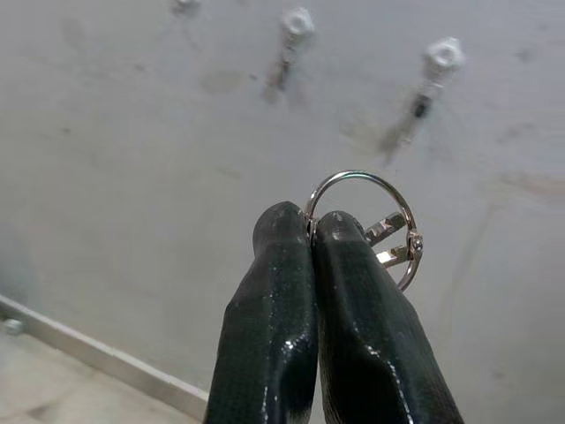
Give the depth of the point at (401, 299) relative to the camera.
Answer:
65 mm from the camera.
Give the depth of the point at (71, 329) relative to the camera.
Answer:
1011 mm from the camera.
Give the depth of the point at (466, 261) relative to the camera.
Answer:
654 mm from the camera.
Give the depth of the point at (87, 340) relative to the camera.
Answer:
992 mm from the camera.
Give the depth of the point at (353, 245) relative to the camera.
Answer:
77 mm from the camera.
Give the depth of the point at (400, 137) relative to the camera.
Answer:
621 mm from the camera.
